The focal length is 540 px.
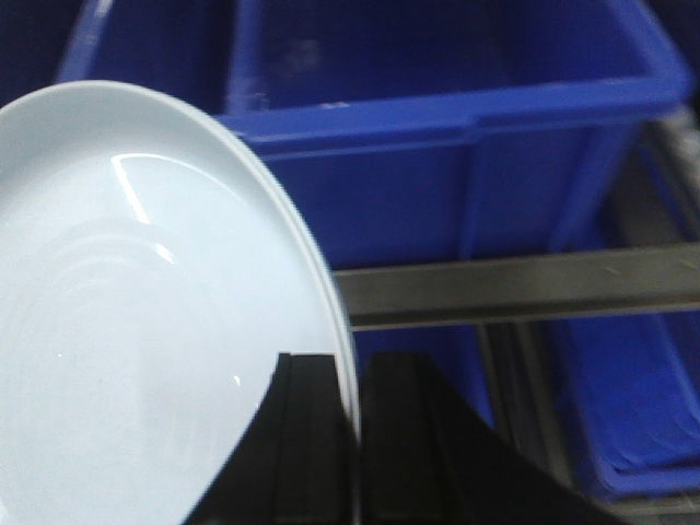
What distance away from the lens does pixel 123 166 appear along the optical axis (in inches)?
5.81

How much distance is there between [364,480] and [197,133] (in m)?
0.086

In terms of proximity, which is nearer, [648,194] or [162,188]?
[162,188]

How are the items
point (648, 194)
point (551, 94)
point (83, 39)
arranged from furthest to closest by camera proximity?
point (648, 194) > point (83, 39) > point (551, 94)

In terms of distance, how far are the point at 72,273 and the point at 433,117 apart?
0.619ft

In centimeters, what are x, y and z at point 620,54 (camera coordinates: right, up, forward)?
(17.0, 11.9, 34.0)

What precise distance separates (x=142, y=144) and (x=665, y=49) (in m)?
0.292

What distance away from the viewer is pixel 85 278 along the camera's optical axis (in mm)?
153

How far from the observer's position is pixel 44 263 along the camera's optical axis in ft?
0.518

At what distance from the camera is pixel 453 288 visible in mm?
430

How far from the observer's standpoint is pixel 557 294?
1.401 feet

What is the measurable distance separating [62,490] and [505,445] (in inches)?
5.15

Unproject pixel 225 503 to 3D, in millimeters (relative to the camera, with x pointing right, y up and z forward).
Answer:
(-16, -34, 71)

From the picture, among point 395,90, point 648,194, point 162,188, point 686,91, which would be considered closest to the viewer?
point 162,188

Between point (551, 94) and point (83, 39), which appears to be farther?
point (83, 39)

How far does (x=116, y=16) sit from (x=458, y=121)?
267 millimetres

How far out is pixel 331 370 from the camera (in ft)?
0.340

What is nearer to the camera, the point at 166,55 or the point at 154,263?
the point at 154,263

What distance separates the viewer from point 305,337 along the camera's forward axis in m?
0.125

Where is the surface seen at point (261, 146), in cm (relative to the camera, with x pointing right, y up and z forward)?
(-4.4, 5.0, 27.6)

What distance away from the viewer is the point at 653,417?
0.626 meters

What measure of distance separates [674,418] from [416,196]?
46.2 centimetres

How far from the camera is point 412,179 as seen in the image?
0.328 metres
